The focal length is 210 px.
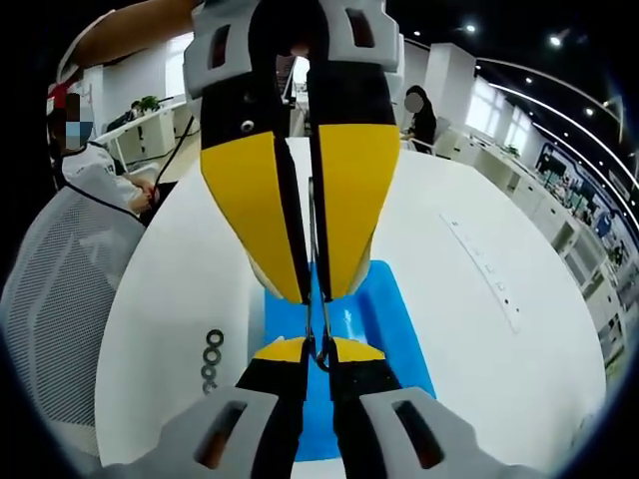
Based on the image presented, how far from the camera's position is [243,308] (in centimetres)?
20.9

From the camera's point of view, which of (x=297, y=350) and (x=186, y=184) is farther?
(x=186, y=184)

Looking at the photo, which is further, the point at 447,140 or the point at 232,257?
the point at 447,140

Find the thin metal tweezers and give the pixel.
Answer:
[314,240]

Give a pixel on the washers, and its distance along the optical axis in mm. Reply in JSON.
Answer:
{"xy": [212, 361], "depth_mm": 160}

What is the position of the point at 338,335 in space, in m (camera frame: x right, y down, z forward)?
(0.018, 0.092, 0.197)

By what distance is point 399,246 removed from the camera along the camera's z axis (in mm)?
310

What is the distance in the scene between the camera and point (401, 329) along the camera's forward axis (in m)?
0.164

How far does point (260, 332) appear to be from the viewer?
7.57 inches

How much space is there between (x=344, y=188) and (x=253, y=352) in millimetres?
186

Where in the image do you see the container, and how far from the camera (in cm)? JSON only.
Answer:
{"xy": [398, 328], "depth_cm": 16.8}

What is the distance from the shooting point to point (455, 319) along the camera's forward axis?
0.725 feet

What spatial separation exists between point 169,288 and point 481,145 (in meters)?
3.450

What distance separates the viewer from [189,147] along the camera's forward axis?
8.735ft

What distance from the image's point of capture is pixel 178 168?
208.1cm

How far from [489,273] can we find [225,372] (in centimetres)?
41.8

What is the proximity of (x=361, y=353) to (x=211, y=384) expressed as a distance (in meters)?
0.155

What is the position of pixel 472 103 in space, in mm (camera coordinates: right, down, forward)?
(3244, -3019, 2861)

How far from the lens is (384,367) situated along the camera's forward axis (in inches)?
2.86

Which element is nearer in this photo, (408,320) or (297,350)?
(297,350)
